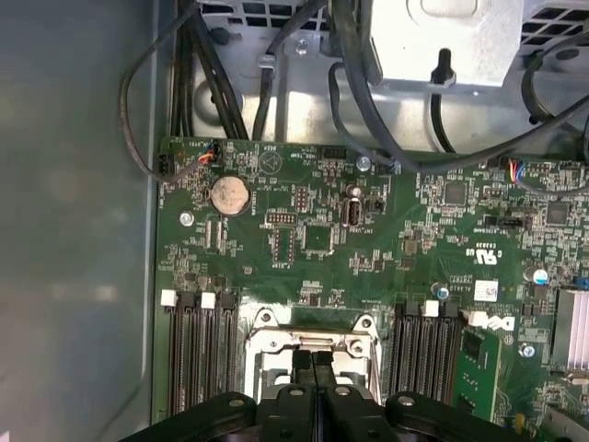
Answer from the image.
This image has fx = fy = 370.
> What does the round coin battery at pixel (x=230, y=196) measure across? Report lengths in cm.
2.1
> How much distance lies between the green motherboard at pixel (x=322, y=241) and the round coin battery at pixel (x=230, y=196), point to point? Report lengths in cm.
5.5
